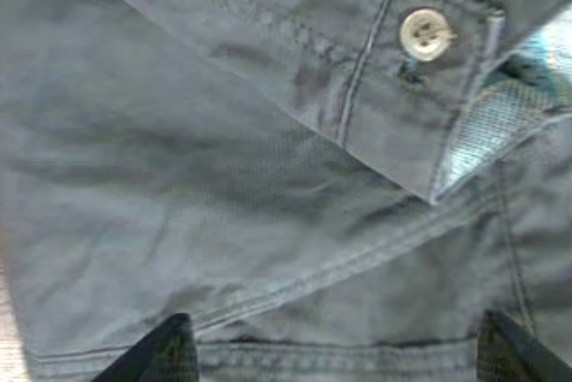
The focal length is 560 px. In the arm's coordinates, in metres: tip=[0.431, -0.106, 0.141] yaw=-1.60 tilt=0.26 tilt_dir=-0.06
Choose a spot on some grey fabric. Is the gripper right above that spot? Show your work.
Grey fabric: at (249, 174)
Going straight down, the gripper lands at: (338, 172)
Gap right in the picture: about -0.033 m
Gap up in the picture: about -0.001 m
Picture right, in the arm's axes = (cos(yaw), sin(yaw)) = (cos(-1.60), sin(-1.60)) = (-0.029, -1.000)
Picture up, in the arm's axes = (-sin(yaw), cos(yaw)) = (1.000, -0.029)
Move = gap right * picture right + gap up * picture up = -0.033 * (-0.029, -1.000) + (-0.001) * (1.000, -0.029) = (0.000, 0.033) m
Target = tip + move = (0.431, -0.106) + (0.000, 0.033) = (0.431, -0.073) m
Distance to move = sqrt(0.000^2 + 0.033^2) = 0.033 m
Lined up (within 0.02 m)? 0.033 >= 0.02, so no
